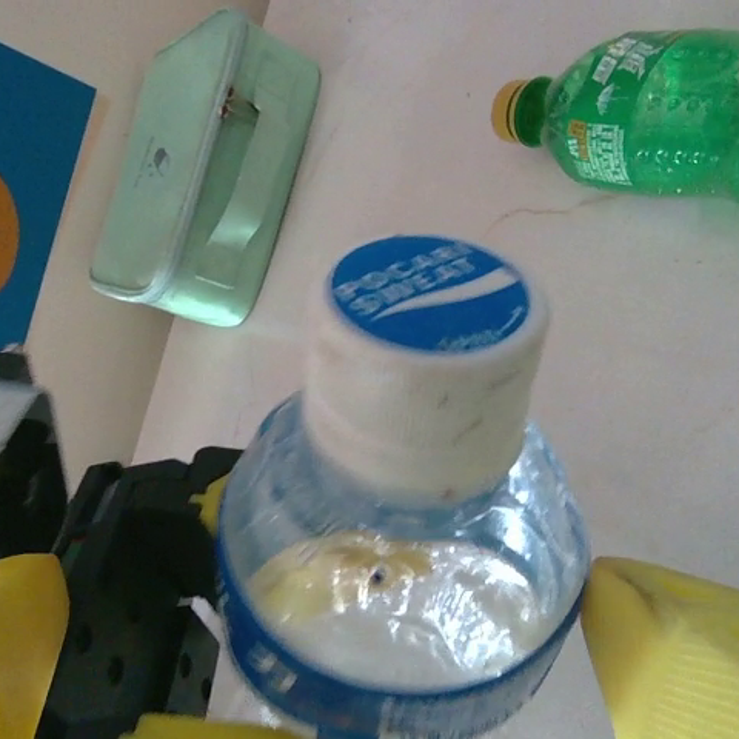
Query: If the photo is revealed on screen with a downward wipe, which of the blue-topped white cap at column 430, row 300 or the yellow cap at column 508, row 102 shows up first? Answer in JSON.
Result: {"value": "the yellow cap"}
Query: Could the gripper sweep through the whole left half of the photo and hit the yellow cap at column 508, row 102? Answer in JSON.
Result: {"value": "no"}
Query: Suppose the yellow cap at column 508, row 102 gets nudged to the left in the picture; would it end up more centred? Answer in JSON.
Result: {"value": "yes"}
